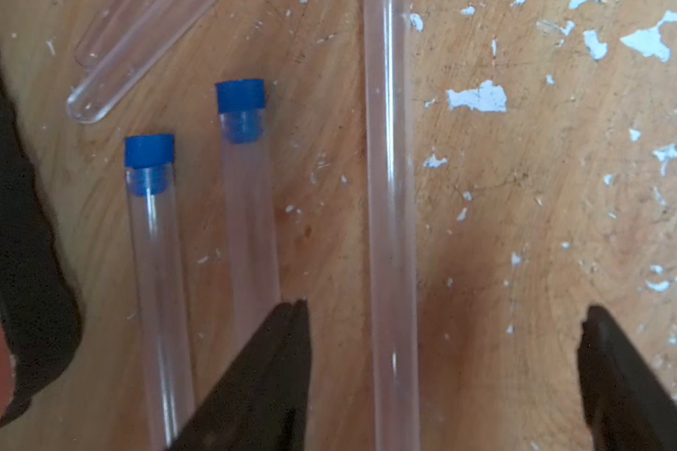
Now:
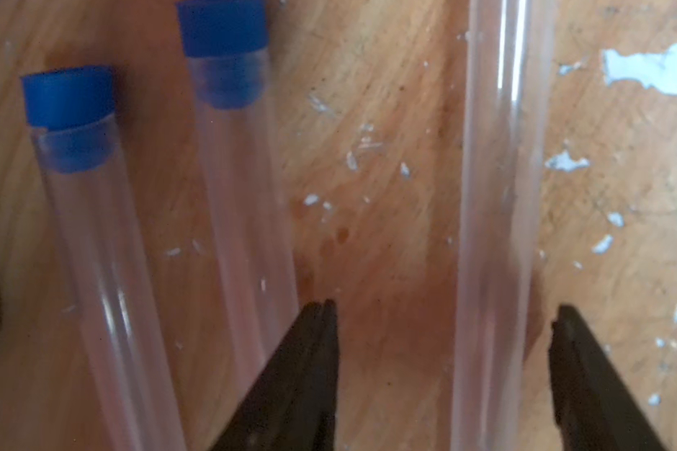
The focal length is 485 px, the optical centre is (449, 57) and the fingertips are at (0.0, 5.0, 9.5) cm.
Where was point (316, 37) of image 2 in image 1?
[293, 102]
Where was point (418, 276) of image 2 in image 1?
[355, 254]
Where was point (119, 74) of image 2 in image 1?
[180, 138]
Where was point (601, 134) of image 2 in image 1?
[451, 141]
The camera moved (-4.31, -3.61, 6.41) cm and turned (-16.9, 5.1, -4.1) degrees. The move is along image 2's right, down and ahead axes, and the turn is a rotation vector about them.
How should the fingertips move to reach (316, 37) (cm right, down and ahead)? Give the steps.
Same point in image 1: (293, 102)
Lens distortion: small
Without the rotation = (293, 102) rotated by (16.9, -5.1, 4.1) degrees = (242, -57)
Parallax in y = -57 - 37 = -94 px
Pixels from centre = -57 - 57 = -114 px
Depth = (focal length × move down - pixels from centre × move ahead) / parallax = (485 × (-3.61) - (-114) × 6.41) / (-94) = (-1750.85 - (-730.74)) / (-94) = -1020.11 / (-94) = 10.9 cm
Right of the camera = (x - centre x) × depth / focal length = (316 - 449) × 10.9 / 485 = -3.0 cm
Down from the camera = (y - centre y) × depth / focal length = (37 - 57) × 10.9 / 485 = -0.4 cm
From the fingertips = (right, down, depth) - fingertips = (-3.0, -0.4, 10.9) - (0.0, 5.0, 9.5) = (-3.0, -5.4, 1.4) cm
Between the fingers? no
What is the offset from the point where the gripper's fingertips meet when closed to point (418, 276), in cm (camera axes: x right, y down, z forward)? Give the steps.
Same point in image 1: (355, 254)
Lens distortion: small
Without the rotation = (355, 254) rotated by (16.9, -5.1, 4.1) degrees = (309, 95)
Parallax in y = 95 - 276 = -181 px
Pixels from centre = 95 - 57 = 38 px
Depth = (focal length × move down - pixels from centre × move ahead) / parallax = (485 × (-3.61) - 38 × 6.41) / (-181) = (-1750.85 - 243.58) / (-181) = -1994.43 / (-181) = 11.0 cm
Right of the camera ≈ -0.7 cm
Down from the camera ≈ 4.7 cm
From the fingertips = (right, down, depth) - fingertips = (-0.7, 4.7, 11.0) - (0.0, 5.0, 9.5) = (-0.7, -0.3, 1.5) cm
Between the fingers? maybe
